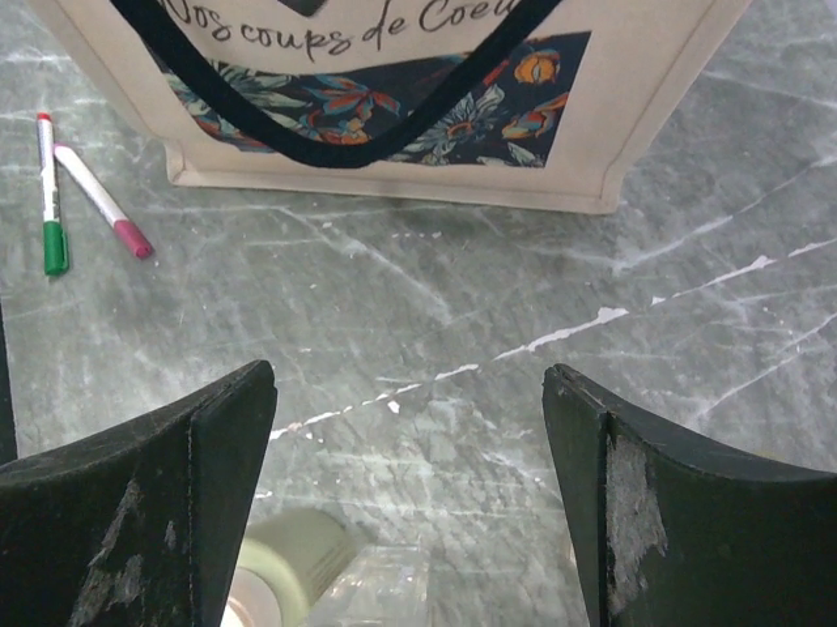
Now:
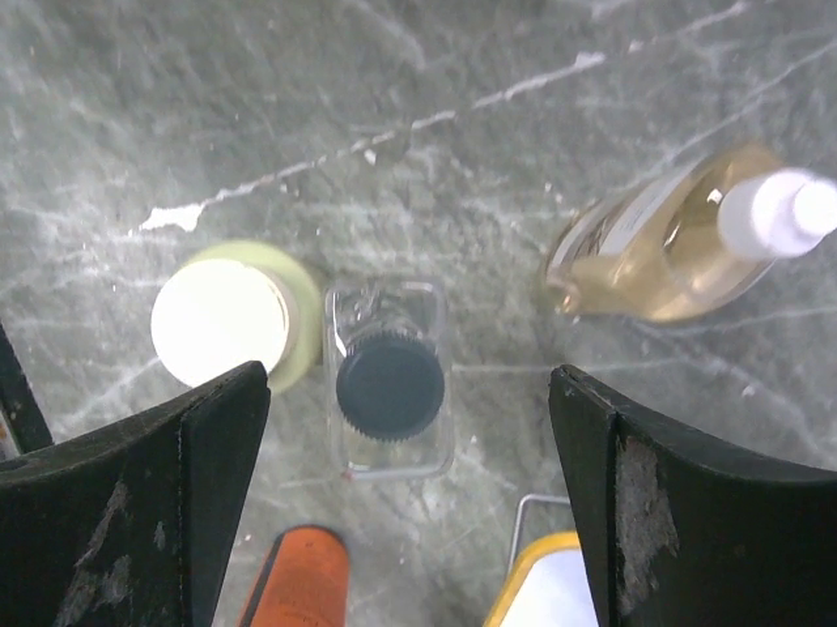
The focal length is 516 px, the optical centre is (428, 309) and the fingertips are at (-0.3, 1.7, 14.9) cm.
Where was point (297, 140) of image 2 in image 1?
[326, 390]
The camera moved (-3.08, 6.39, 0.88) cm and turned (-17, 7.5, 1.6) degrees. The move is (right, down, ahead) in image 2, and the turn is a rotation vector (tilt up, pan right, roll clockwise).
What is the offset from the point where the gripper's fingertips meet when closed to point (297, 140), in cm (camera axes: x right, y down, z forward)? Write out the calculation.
In image 1: (326, 390)
Lens distortion: small
With the camera's turn undone = (326, 390) rotated by (17, -7.5, -1.6) degrees = (254, 240)
Disparity in y = 240 - 140 = 100 px
Pixels from centre = 240 - 309 = -69 px
Depth = (focal length * move down - pixels from centre * move ahead) / disparity = (516 * 6.39 - (-69) * 0.88) / 100 = (3297.24 - (-60.72)) / 100 = 3357.96 / 100 = 33.6 cm
Right of the camera = (x - centre x) * depth / focal length = (297 - 428) * 33.6 / 516 = -8.5 cm
Down from the camera = (y - centre y) * depth / focal length = (140 - 309) * 33.6 / 516 = -11.0 cm
Offset = (right, down, depth) - fingertips = (-8.5, -11.0, 33.6) - (-0.3, 1.7, 14.9) = (-8.2, -12.7, 18.7) cm
Would the fingertips close on that exact spot? no
